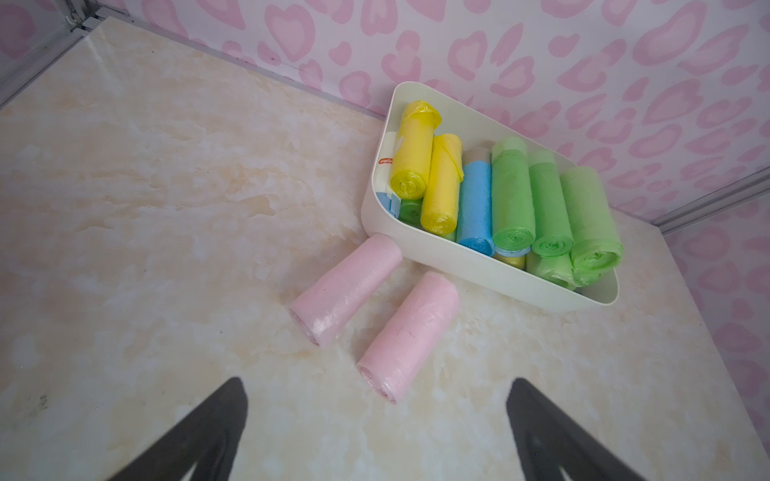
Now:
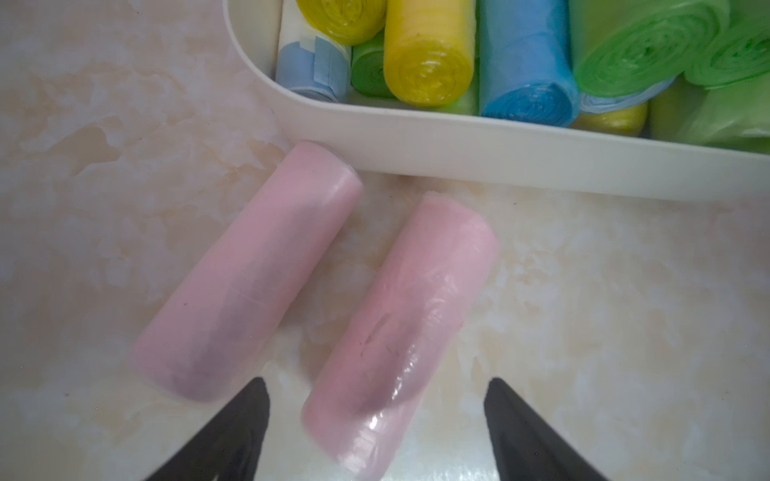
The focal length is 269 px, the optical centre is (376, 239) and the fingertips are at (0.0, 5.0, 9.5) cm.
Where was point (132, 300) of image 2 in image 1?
[267, 289]
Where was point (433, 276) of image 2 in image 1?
[432, 306]
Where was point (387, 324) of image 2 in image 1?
[409, 323]
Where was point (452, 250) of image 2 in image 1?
[441, 297]
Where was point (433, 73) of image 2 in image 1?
[441, 222]
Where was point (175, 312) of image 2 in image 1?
[317, 292]
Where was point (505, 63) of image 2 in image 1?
[468, 227]
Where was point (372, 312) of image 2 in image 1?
[402, 318]
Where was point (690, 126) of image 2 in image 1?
[536, 269]
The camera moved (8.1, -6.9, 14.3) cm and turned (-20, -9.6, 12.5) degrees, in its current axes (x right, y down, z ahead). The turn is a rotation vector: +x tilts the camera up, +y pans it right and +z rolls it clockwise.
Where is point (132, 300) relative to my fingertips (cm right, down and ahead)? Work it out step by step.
Match in image 1: (267, 289)
Lens distortion: small
Without the rotation = (267, 289) rotated by (20, 9.6, -12.5) degrees = (320, 211)
Parallax in x = 320 - 132 = 188 px
Pixels from centre = 320 - 376 = -56 px
Depth = (focal length · move right - pixels from centre · move ahead) / parallax = (269 · 8.1 - (-56) · 14.3) / 188 = (2178.9 - (-800.8)) / 188 = 2979.7 / 188 = 15.8 cm
Right of the camera ≈ -14.3 cm
Down from the camera ≈ 3.4 cm
From the fingertips = (right, down, depth) - fingertips = (-14.3, 3.4, 15.8) - (0.0, 5.0, 9.5) = (-14.3, -1.6, 6.3) cm
Would the fingertips close on that exact spot? no
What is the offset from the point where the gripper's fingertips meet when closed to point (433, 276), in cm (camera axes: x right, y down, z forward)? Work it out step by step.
Match in image 1: (432, 306)
Lens distortion: small, but non-square pixels can throw off triangulation
Estimated depth ≈ 13.4 cm
Right of the camera = (x - centre x) · depth / focal length = (433 - 376) · 13.4 / 269 = 2.8 cm
Down from the camera = (y - centre y) · depth / focal length = (276 - 239) · 13.4 / 269 = 1.8 cm
From the fingertips = (right, down, depth) - fingertips = (2.8, 1.8, 13.4) - (0.0, 5.0, 9.5) = (2.8, -3.2, 3.9) cm
Would the fingertips close on that exact spot? no
